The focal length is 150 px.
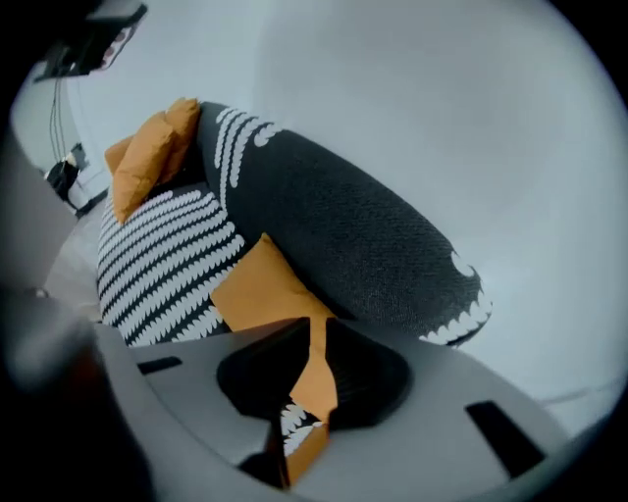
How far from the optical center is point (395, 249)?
162 mm

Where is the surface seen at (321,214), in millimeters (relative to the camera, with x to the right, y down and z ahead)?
(6, -46, 206)

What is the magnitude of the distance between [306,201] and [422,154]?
16.2 cm

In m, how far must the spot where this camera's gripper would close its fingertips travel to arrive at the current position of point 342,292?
0.116

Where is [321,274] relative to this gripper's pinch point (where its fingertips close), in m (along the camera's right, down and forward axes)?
(0.014, -0.011, 0.121)

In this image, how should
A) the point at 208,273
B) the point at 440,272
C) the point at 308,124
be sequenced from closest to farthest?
1. the point at 440,272
2. the point at 308,124
3. the point at 208,273

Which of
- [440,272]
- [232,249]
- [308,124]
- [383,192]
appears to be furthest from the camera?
[232,249]

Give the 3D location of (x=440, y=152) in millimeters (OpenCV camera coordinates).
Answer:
(132, -101, 115)

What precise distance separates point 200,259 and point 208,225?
0.395 feet

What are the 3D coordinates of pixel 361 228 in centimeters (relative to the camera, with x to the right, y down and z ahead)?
(5.6, -2.2, 18.0)

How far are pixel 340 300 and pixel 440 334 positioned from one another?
0.489ft

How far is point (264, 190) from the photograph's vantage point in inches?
10.21

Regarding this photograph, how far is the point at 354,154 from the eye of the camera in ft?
0.616

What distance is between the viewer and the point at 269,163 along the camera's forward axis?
23.5 cm

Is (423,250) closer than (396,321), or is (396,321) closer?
(423,250)

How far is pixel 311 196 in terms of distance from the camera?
8.14 inches

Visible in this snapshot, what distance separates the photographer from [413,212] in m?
0.158

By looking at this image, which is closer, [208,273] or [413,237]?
[413,237]

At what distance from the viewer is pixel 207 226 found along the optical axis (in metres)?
0.380

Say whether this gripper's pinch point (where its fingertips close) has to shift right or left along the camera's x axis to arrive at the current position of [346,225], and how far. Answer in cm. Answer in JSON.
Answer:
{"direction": "right", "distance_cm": 4.6}

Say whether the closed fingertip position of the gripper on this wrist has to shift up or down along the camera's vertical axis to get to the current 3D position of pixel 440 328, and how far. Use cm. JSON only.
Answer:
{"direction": "down", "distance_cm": 5.1}

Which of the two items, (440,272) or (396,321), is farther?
(396,321)

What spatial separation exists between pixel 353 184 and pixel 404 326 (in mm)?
200

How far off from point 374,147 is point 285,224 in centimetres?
17.8

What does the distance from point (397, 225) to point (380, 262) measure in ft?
0.160

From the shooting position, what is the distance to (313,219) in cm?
21.4

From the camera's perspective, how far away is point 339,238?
19.8cm
